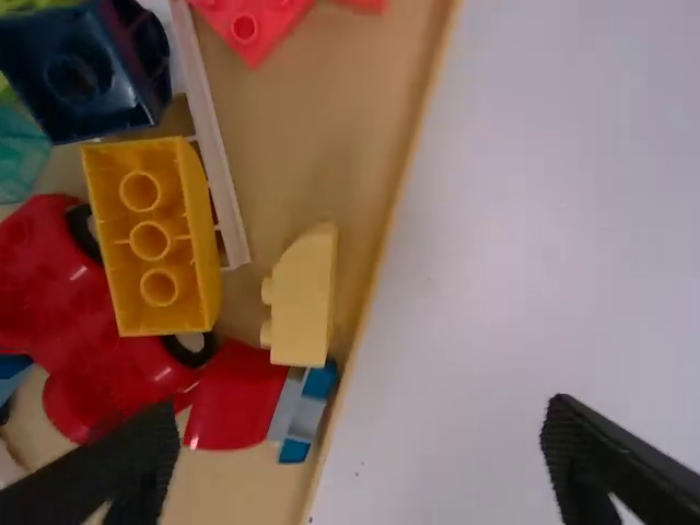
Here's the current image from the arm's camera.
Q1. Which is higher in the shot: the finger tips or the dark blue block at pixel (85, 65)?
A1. the dark blue block at pixel (85, 65)

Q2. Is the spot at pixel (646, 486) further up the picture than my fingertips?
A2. no

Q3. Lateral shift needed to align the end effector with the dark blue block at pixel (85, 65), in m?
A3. left: 0.073 m

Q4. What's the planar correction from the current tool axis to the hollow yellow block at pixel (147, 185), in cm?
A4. left: 7.2 cm and up: 3.4 cm

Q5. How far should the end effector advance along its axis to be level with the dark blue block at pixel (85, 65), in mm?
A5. approximately 55 mm

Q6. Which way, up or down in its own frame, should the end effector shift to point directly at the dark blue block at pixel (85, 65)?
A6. up

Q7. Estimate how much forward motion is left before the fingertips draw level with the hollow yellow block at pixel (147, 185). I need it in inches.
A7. approximately 2.7 in

